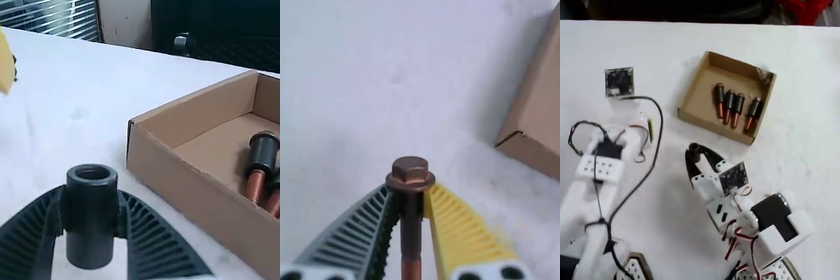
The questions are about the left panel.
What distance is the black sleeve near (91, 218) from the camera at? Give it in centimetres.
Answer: 11.9 centimetres or so.
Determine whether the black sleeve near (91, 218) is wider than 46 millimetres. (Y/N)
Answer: N
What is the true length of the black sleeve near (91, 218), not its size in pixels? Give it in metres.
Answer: Around 0.042 metres, longest side.
